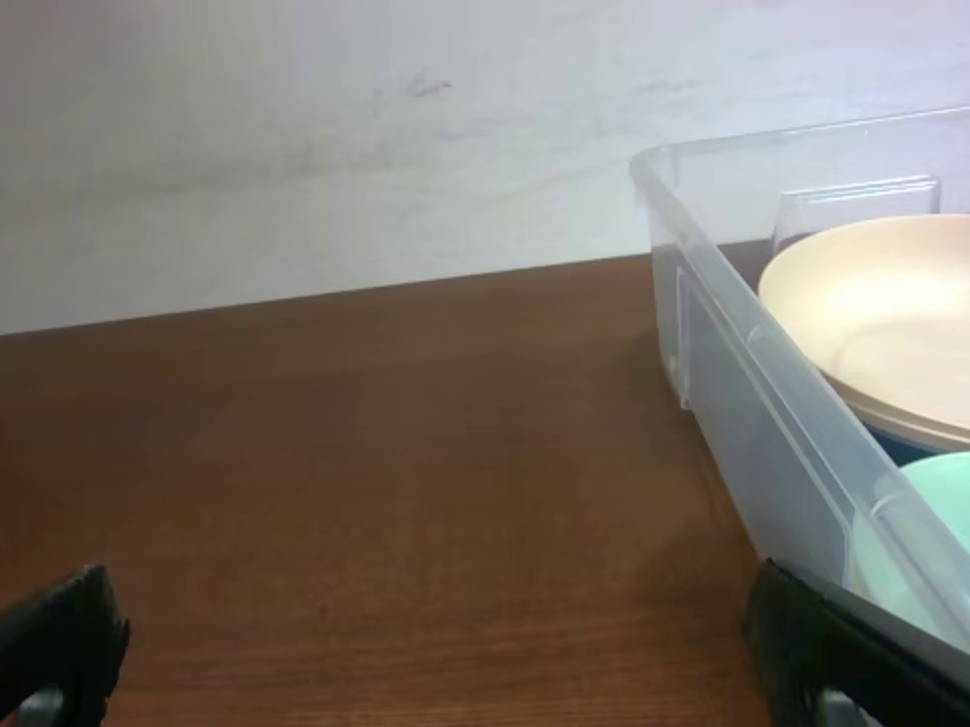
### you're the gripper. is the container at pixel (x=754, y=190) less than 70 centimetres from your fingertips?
Yep.

